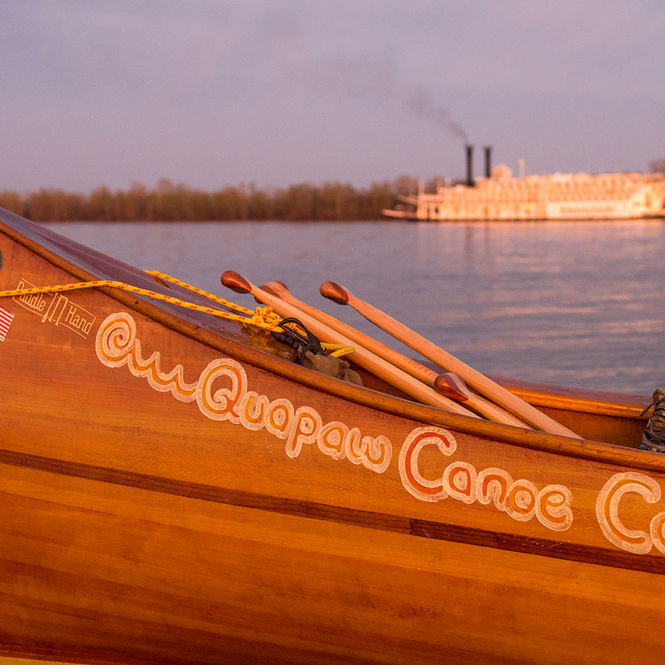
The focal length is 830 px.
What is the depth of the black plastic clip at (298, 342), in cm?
260.4
